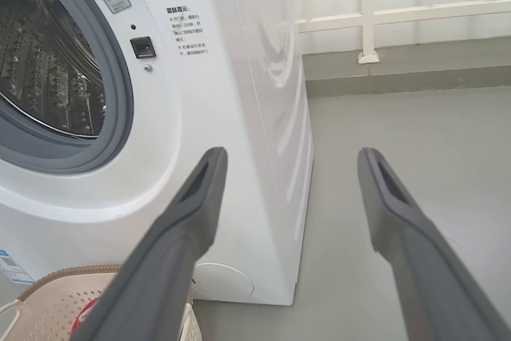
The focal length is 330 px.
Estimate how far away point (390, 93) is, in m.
1.141
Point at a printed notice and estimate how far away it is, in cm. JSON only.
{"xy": [184, 21], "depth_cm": 30.3}
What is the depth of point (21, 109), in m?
0.536
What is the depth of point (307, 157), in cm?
77.2
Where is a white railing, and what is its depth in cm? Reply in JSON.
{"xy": [441, 12], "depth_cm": 112.2}
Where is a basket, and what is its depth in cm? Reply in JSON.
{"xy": [48, 307], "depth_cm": 51.7}
